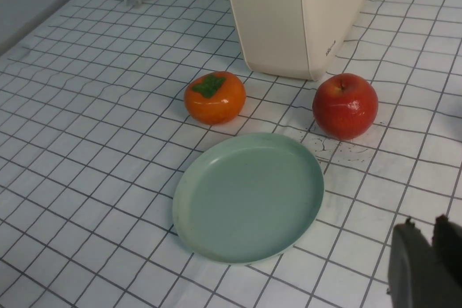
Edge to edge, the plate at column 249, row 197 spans 18.6cm.
